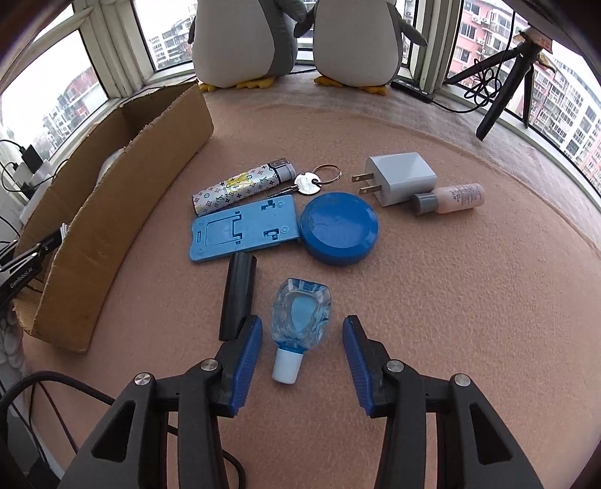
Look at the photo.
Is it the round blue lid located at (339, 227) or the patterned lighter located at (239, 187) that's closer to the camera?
the round blue lid
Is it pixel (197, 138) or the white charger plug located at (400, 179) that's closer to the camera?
the white charger plug located at (400, 179)
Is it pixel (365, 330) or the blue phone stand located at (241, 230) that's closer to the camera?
pixel (365, 330)
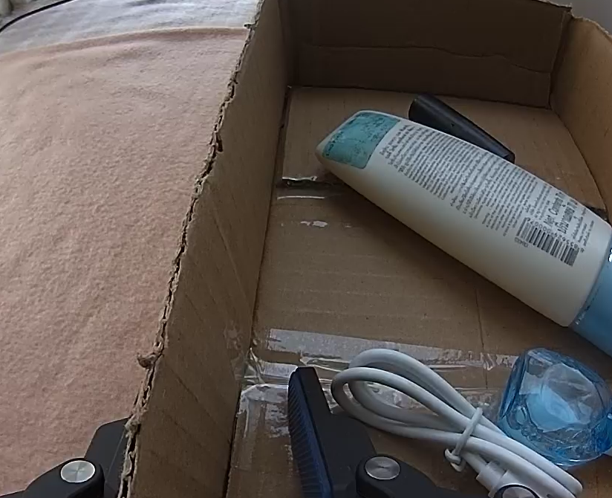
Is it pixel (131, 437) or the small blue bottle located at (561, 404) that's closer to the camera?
pixel (131, 437)
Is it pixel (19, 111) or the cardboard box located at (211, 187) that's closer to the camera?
the cardboard box located at (211, 187)
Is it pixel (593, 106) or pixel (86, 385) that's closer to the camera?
pixel (86, 385)
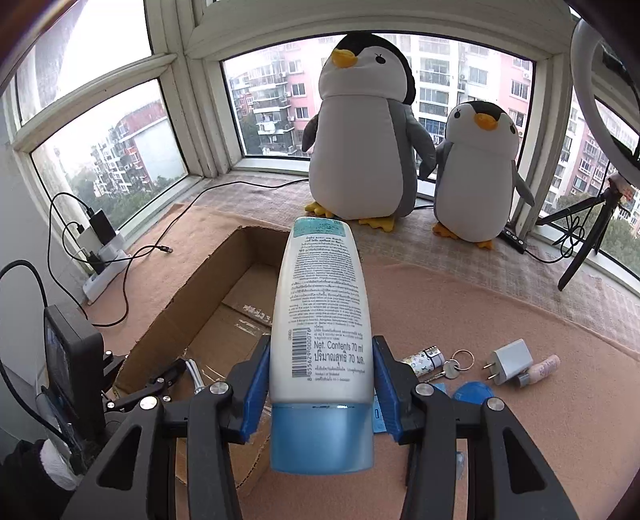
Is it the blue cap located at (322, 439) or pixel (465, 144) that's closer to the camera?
the blue cap located at (322, 439)
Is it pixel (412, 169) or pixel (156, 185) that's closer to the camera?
pixel (412, 169)
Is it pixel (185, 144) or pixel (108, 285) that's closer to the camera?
pixel (108, 285)
